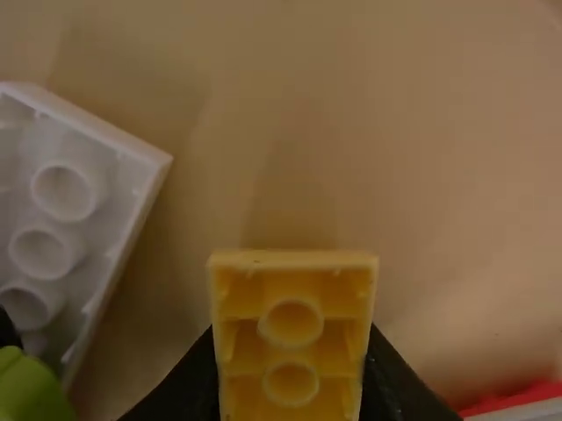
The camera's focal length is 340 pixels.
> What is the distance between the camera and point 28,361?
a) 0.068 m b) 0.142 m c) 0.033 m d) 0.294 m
a) 0.068 m
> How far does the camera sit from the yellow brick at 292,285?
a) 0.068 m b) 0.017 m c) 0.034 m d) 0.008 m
a) 0.068 m
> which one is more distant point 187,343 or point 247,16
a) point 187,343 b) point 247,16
a) point 187,343
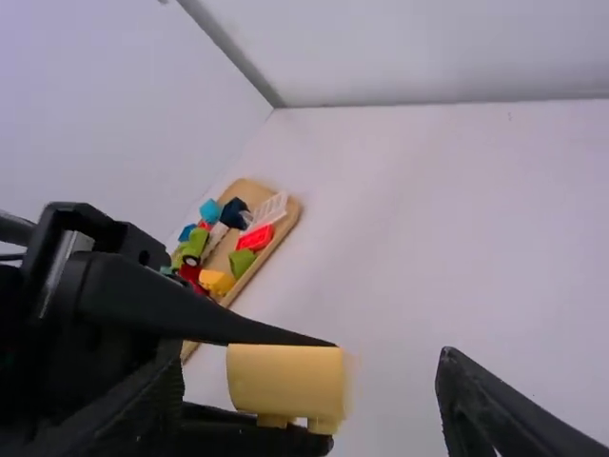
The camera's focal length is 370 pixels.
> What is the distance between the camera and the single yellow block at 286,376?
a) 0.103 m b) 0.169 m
a) 0.103 m
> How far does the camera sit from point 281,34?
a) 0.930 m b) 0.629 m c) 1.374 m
b) 0.629 m
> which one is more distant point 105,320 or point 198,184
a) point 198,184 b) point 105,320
a) point 198,184
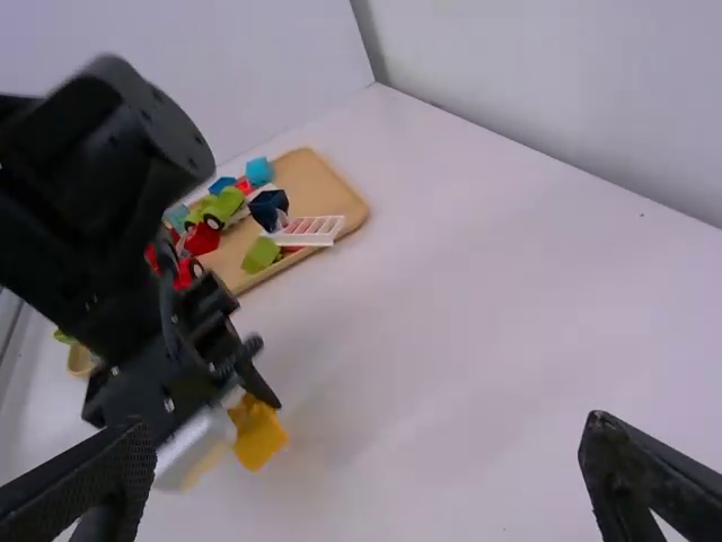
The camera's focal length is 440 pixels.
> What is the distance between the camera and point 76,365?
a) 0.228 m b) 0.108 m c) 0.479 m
c) 0.479 m
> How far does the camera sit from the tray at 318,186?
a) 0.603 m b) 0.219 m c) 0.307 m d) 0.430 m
a) 0.603 m
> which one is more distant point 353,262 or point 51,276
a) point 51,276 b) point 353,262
b) point 353,262
